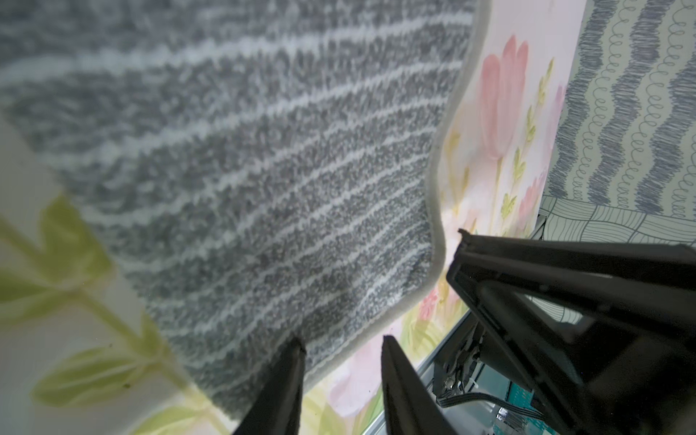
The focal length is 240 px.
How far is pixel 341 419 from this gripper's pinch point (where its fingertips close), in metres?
0.101

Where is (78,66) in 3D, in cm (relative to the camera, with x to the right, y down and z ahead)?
(-4.8, -2.4, 4.4)

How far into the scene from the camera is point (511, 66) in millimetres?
211

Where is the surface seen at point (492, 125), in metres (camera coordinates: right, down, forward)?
(0.128, -0.070, 0.211)

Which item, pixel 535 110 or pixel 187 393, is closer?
pixel 187 393

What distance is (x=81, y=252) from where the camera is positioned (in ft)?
0.204

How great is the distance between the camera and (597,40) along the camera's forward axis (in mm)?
370

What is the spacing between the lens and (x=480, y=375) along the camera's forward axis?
309 mm

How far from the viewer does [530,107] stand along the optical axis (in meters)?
0.268

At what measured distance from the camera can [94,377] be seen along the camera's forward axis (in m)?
0.070

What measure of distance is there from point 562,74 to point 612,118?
0.468 feet

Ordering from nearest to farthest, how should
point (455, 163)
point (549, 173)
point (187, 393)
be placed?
point (187, 393) → point (455, 163) → point (549, 173)

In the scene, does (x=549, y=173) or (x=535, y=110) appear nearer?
(x=535, y=110)

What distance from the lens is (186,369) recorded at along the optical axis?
8.5 cm

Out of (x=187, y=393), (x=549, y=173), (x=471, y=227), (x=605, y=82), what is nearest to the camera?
(x=187, y=393)

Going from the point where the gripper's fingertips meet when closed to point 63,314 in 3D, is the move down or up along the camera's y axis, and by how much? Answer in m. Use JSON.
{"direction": "up", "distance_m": 0.026}

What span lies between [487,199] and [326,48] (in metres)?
0.239

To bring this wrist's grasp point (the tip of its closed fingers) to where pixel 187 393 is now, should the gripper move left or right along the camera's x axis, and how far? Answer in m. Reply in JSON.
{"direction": "left", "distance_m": 0.058}

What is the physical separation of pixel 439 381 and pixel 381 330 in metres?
0.144

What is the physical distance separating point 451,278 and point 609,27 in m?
0.501

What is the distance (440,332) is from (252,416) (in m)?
0.227

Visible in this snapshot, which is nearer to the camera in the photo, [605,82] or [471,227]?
[471,227]

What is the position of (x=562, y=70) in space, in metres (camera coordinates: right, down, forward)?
(0.286, -0.175, 0.320)

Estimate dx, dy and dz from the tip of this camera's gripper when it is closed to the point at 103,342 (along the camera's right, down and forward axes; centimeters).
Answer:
(-6.9, -1.6, -2.5)

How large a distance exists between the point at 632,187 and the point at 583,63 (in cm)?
19.9

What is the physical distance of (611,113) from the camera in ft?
1.240

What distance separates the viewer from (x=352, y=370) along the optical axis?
0.515 ft
